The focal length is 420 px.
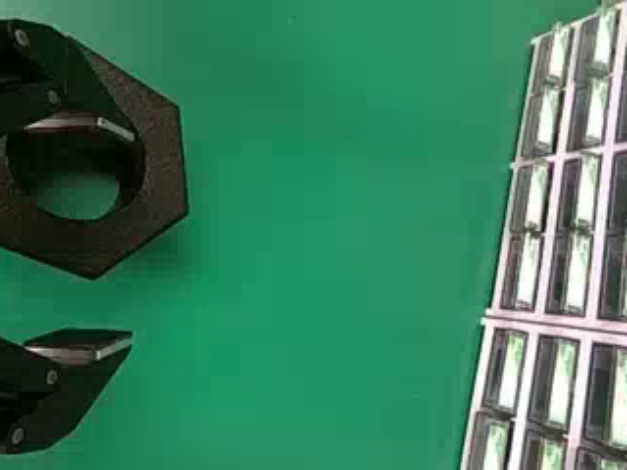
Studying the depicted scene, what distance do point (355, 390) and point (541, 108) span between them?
33.7 centimetres

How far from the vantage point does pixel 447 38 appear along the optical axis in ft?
1.341

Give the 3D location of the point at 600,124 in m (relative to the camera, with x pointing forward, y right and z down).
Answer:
(0.388, 0.265, -0.102)

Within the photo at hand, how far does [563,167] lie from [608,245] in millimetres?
91

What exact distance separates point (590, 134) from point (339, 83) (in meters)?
0.240

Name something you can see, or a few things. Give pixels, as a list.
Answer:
- nut (159, 177)

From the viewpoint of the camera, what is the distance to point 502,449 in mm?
351

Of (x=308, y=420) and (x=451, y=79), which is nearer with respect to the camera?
(x=308, y=420)

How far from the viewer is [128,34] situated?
0.899 feet

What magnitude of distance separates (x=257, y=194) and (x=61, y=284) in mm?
138

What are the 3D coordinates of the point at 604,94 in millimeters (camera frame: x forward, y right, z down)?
(395, 274, -132)

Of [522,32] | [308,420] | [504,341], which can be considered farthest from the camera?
[522,32]

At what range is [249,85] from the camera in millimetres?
315

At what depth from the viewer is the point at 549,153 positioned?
417 millimetres

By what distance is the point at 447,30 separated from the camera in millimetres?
408

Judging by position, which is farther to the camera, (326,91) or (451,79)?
(451,79)

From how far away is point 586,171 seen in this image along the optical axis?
0.379 meters

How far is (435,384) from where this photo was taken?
0.378 m
